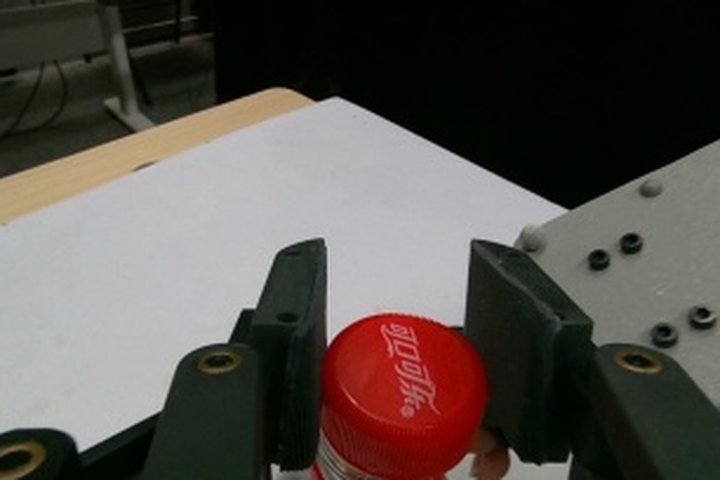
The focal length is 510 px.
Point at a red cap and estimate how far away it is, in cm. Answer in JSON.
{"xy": [405, 382], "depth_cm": 8.3}
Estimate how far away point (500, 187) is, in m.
0.534
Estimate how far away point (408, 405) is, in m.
0.079
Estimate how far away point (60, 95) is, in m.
1.784
